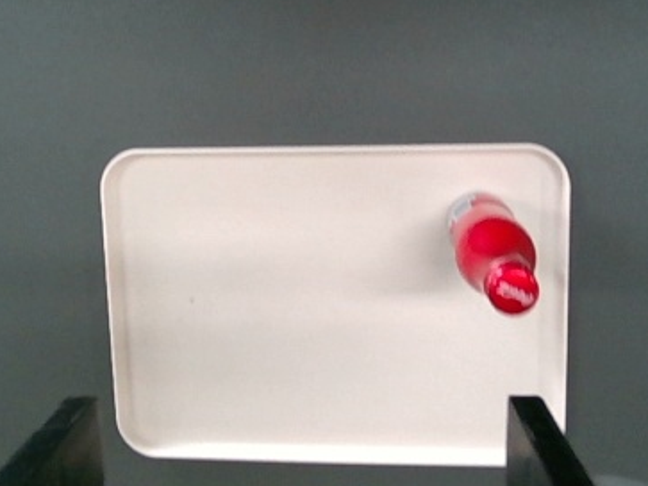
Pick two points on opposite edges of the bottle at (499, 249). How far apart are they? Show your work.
Physical size ~ 4.7 cm
Edges: (464, 278), (524, 230)
Size in pixels = sqrt((524 - 464)**2 + (278 - 230)**2) = 77 px
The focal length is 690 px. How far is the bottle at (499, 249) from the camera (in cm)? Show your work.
Depth = focal length * physical size / size in pixels = 690 * 4.7 / 77 = 42.1 cm
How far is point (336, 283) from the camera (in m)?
0.557
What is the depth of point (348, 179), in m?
0.548
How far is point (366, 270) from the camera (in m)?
0.555
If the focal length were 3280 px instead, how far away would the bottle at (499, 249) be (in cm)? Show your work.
Depth = focal length * physical size / size in pixels = 3280 * 4.7 / 77 = 200.2 cm
